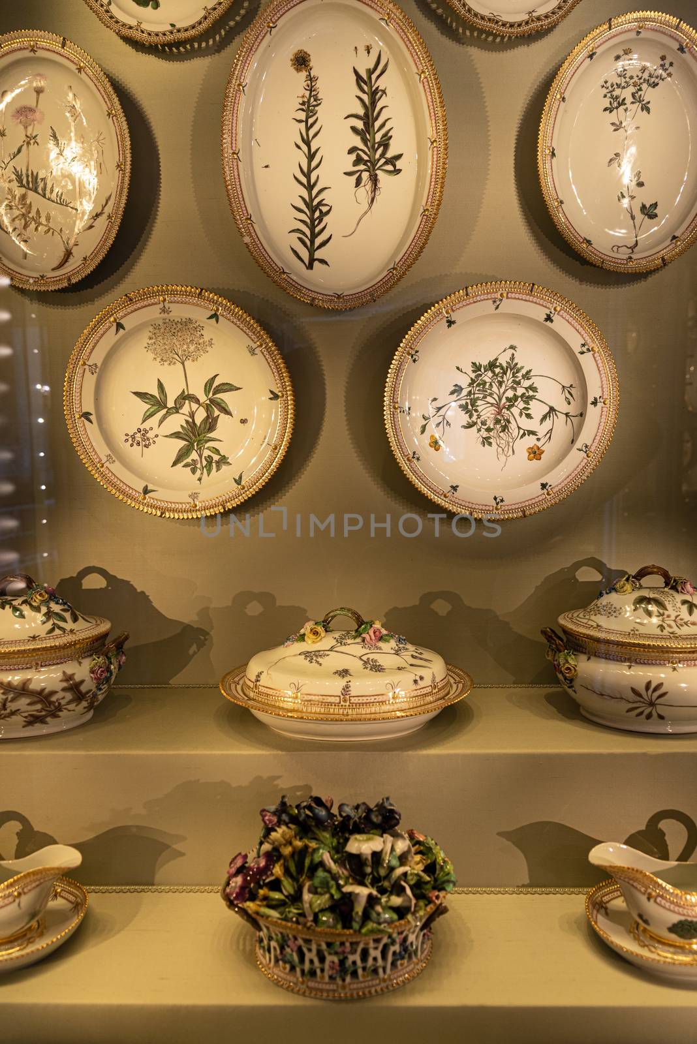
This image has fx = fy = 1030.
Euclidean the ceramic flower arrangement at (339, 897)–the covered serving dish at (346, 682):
0.3 meters.
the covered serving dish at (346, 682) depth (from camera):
1.5 meters.
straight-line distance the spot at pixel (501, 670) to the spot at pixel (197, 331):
0.8 meters.
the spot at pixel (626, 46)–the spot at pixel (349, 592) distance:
1.0 meters.
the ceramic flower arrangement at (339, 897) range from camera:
1.3 meters.
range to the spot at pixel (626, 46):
1.7 meters.
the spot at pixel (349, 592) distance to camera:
1.8 meters.
